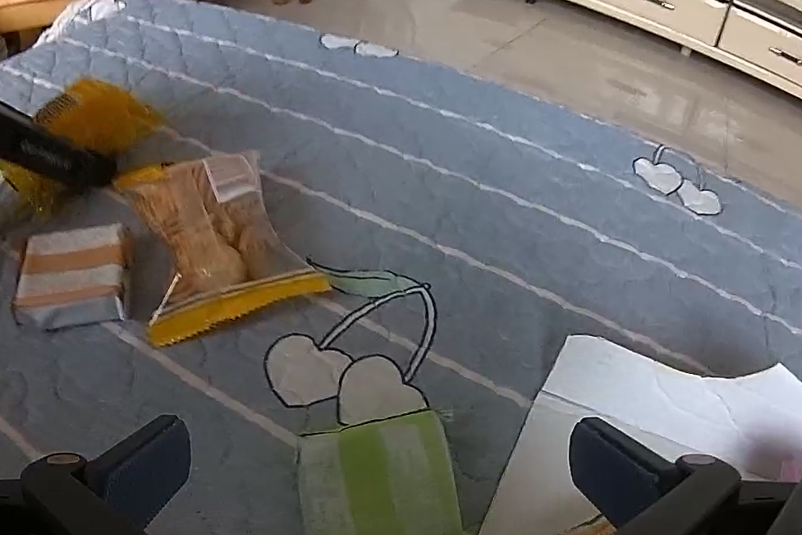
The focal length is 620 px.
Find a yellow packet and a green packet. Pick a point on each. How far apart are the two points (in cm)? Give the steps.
Yellow packet: pixel (203, 205), depth: about 26.1 cm
Green packet: pixel (377, 491), depth: about 18.2 cm
Offset in the image plane: about 12.6 cm
Depth offset = 26.1 - 18.2 = 7.9 cm
Straight-line distance = sqrt(offset in the image plane^2 + depth offset^2) = sqrt(12.6^2 + 7.9^2) = 14.9 cm
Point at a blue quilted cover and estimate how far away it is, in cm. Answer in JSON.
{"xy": [446, 179], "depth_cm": 34.0}
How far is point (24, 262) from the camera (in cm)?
23.3
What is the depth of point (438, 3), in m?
2.14
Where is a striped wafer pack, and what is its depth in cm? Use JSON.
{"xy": [71, 272], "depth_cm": 23.0}
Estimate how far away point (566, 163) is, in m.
0.37
